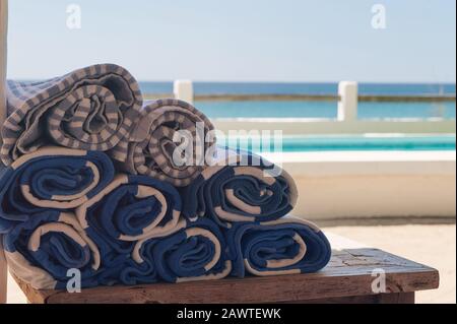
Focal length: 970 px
The estimated depth of the gray striped towel at (164, 143) from the camera is 1.23 m.
The estimated depth of the spot at (188, 260) from the camera is 1.25 m.
The rolled towel at (240, 190) and the gray striped towel at (164, 143) sit about 0.12 m from each other.
From the wooden table at (278, 289) to the spot at (188, 260) it is 0.12 m.
The rolled towel at (240, 190) is at a depth of 1.26 m.
